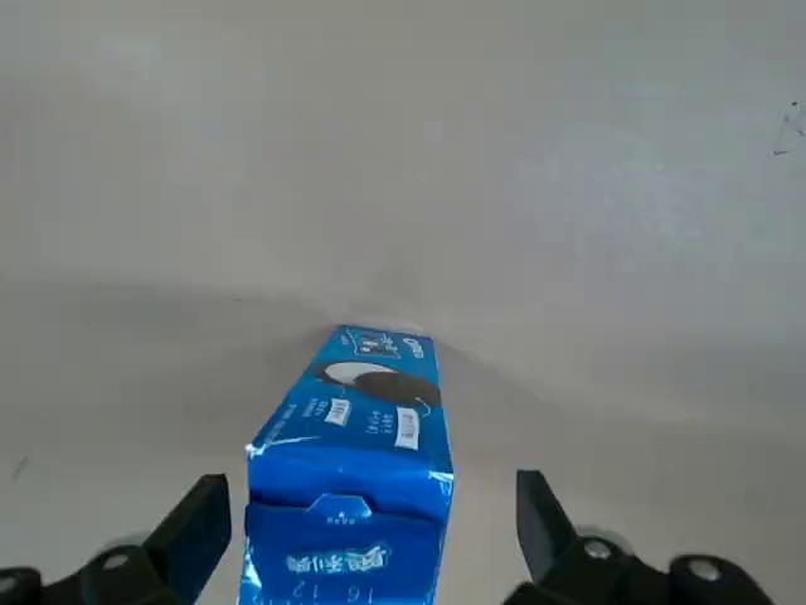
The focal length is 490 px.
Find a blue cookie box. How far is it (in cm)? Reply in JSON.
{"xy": [358, 441], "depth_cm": 14.8}
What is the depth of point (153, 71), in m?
0.29
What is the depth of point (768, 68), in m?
0.28
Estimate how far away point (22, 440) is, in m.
0.33
